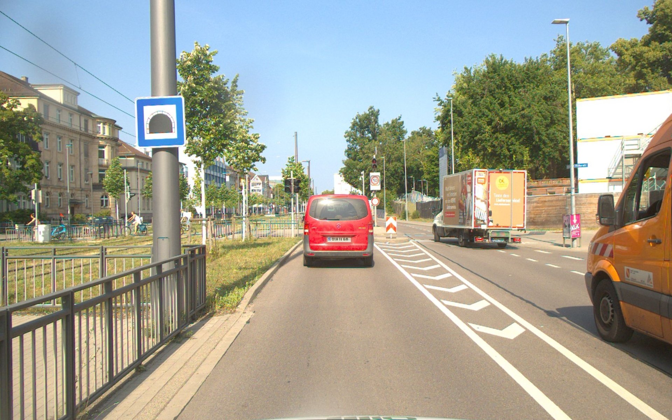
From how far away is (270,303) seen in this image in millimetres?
9172

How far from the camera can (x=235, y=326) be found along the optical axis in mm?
7431

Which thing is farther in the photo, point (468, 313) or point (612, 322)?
point (468, 313)

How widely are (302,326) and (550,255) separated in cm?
1284

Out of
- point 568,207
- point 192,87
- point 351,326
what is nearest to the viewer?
point 351,326

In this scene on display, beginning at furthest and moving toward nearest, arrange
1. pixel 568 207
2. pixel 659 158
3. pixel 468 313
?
pixel 568 207 > pixel 468 313 > pixel 659 158

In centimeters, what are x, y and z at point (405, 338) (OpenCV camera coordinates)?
(76, 151, 675)

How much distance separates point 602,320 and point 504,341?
146cm

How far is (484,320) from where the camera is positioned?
7.71 meters

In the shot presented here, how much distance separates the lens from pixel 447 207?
25356 mm

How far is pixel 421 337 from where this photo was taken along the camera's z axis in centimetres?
677

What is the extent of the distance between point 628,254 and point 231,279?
25.4 ft

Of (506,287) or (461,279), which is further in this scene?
(461,279)

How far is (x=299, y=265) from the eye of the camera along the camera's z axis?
15.2 m

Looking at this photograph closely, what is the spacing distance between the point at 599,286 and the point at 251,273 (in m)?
7.75

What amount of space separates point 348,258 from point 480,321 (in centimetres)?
684

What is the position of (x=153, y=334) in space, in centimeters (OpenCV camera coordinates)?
(-191, 124, 576)

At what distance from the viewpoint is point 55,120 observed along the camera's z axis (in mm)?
76868

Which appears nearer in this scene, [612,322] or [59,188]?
[612,322]

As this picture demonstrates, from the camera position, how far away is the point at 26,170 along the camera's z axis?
61.3m

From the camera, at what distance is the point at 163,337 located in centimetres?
651

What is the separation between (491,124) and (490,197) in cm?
3447

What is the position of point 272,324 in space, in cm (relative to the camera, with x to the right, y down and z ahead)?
(-91, 149, 750)
